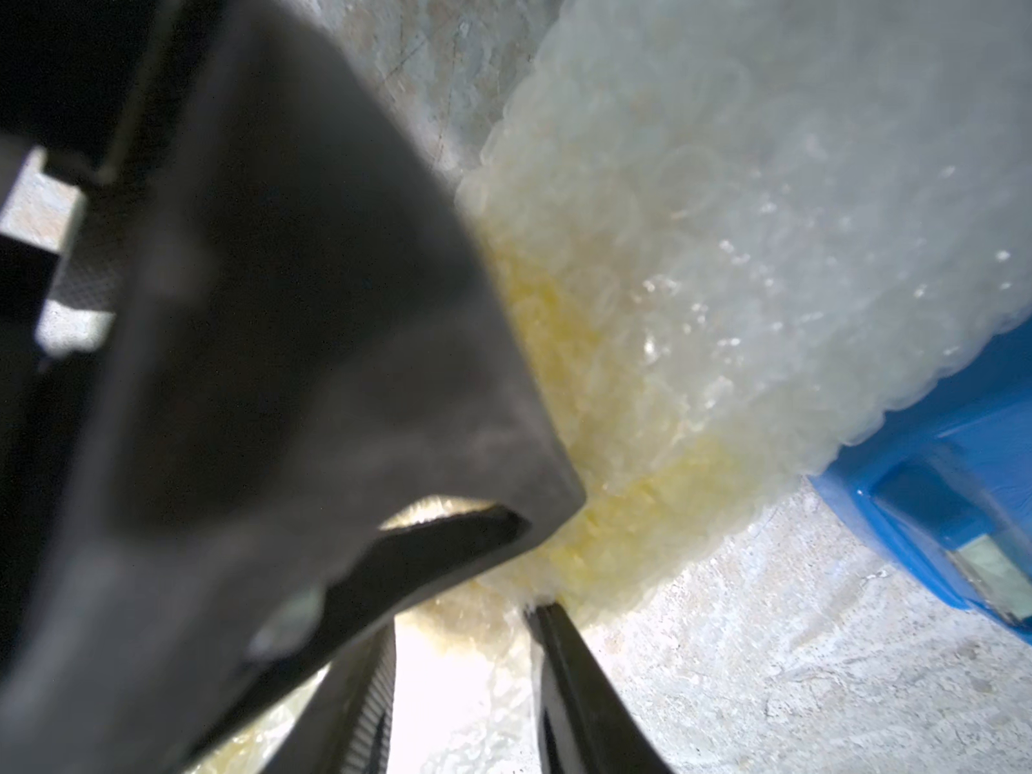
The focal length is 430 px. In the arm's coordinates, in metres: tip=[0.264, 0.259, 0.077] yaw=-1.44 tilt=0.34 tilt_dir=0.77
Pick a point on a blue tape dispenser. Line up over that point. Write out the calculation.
Blue tape dispenser: pixel (958, 482)
Where the gripper would land: (498, 487)
Error right in the image ≈ 0.112 m
Error up in the image ≈ 0.029 m
Image right, in the arm's axes = (cos(yaw), sin(yaw)) = (cos(-1.44), sin(-1.44)) = (0.130, -0.991)
Image up, in the arm's axes = (-sin(yaw), cos(yaw)) = (0.991, 0.130)
Move = error right * image right + error up * image up = 0.112 * (0.130, -0.991) + 0.029 * (0.991, 0.130) = (0.043, -0.107) m
Goal = tip + move = (0.264, 0.259) + (0.043, -0.107) = (0.307, 0.152) m
Length of the move = sqrt(0.043^2 + (-0.107)^2) = 0.115 m
Lined up before moving (within 0.02 m)? 0.115 >= 0.02, so no
